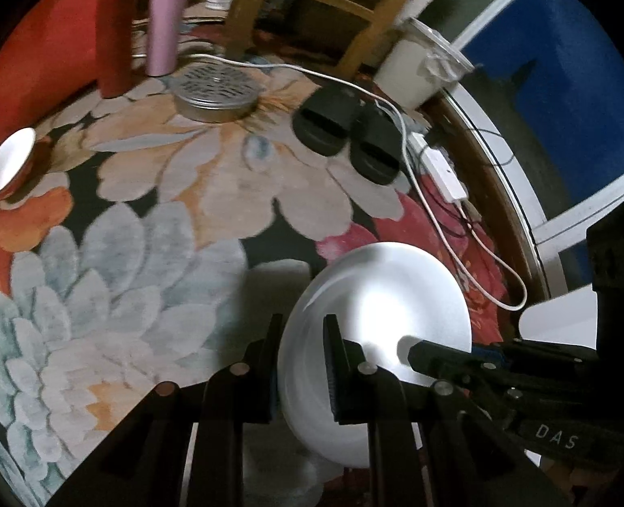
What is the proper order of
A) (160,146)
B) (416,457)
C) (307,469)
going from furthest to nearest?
(160,146), (307,469), (416,457)

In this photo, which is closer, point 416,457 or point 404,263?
point 416,457

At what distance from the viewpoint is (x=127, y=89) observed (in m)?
0.260

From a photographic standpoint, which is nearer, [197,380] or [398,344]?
[398,344]

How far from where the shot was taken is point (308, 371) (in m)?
0.125

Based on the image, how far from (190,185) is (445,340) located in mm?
287

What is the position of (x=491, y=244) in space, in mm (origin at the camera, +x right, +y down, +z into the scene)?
(461, -26, 519)

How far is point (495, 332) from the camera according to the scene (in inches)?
15.72

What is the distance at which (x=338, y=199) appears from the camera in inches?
13.45

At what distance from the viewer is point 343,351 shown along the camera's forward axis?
0.089 m

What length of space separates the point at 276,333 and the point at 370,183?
0.337 m

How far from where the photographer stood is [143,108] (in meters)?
0.265

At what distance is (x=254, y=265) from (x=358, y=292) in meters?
0.149

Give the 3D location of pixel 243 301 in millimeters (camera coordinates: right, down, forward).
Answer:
(-68, 48, 238)

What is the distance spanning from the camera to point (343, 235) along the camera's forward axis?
32.1 centimetres

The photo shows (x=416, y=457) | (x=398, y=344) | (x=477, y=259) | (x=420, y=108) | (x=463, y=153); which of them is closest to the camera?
(x=416, y=457)

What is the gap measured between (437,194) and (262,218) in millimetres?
383

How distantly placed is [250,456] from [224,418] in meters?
0.196

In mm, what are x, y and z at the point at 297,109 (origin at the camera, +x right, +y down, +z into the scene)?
(-24, -255, 389)

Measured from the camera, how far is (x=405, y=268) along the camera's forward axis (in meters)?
0.123

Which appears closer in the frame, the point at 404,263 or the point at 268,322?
the point at 404,263

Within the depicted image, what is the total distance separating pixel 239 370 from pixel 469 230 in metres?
0.560

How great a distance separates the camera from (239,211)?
0.272 metres
